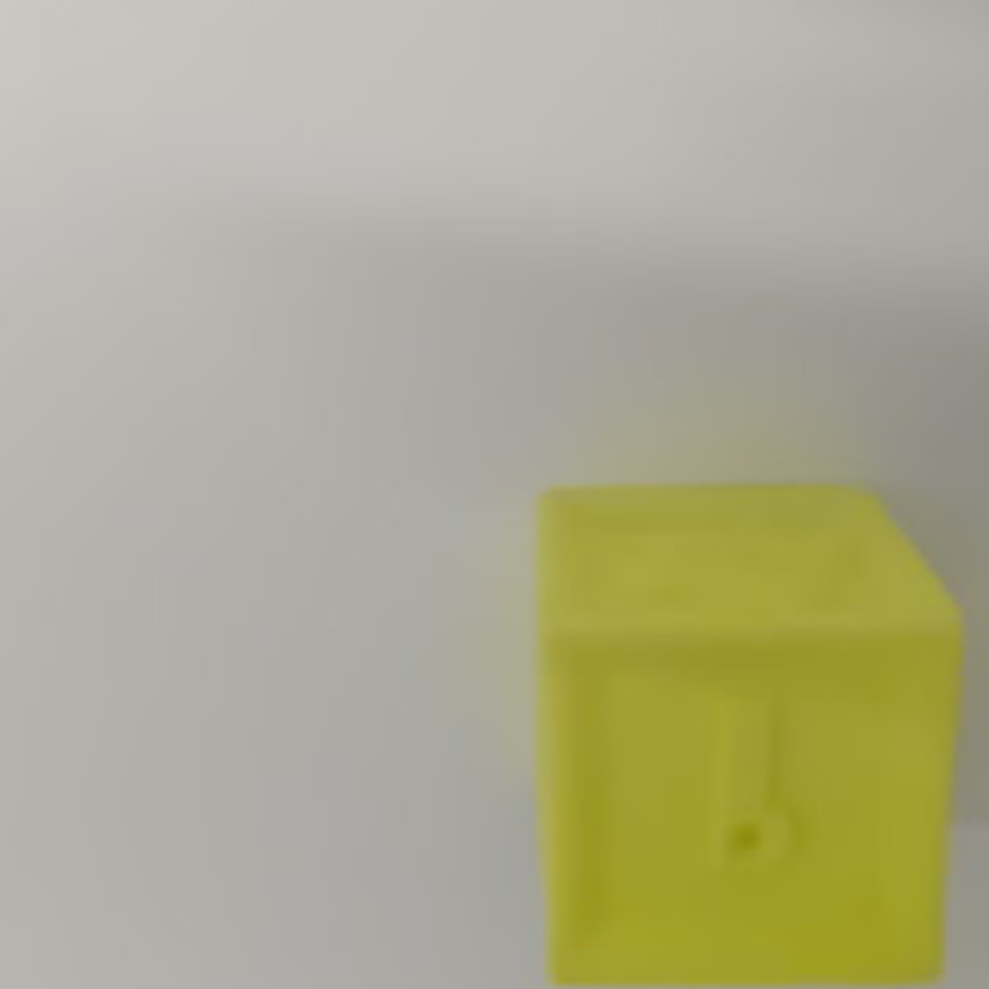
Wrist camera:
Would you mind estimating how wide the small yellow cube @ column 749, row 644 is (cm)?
Roughly 5.5cm.
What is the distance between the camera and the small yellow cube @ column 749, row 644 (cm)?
Roughly 20.2cm.
